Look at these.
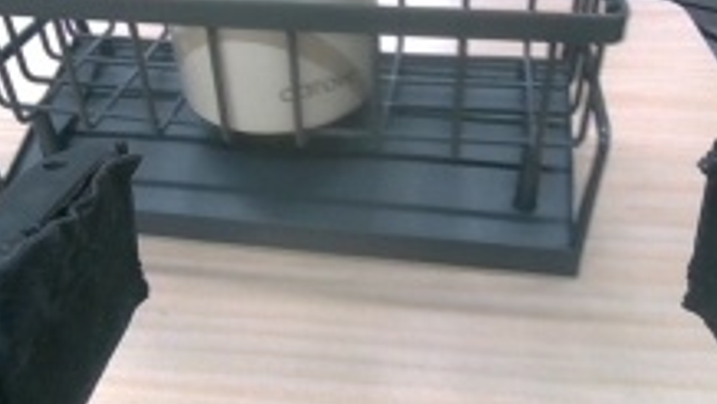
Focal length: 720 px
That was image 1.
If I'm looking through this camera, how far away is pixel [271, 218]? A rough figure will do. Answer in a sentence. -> I'd estimate 0.27 m.
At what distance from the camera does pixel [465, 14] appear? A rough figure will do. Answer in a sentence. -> The camera is 0.21 m from pixel [465, 14].
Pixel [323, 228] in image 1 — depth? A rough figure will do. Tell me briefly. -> Depth: 0.27 m.
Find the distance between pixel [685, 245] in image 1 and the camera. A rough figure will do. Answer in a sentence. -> That's 0.28 m.
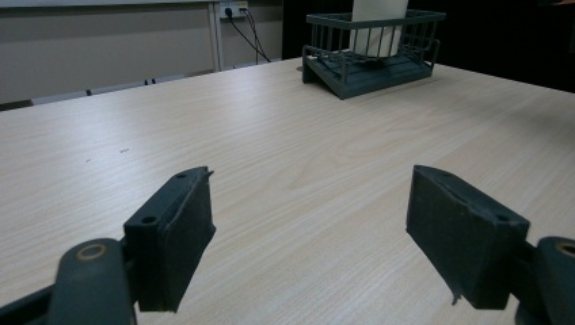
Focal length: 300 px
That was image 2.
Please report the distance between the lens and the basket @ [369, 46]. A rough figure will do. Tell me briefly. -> Close to 0.46 m.
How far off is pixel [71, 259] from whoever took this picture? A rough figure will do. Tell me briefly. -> Close to 0.06 m.
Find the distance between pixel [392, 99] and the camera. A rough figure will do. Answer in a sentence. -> I'd estimate 0.44 m.
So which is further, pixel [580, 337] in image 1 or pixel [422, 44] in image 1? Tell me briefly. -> pixel [422, 44] in image 1
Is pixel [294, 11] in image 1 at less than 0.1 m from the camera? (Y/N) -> N
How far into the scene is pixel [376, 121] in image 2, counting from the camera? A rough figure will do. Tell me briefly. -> Close to 0.38 m.
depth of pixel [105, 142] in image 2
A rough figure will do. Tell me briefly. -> Roughly 0.31 m from the viewpoint.
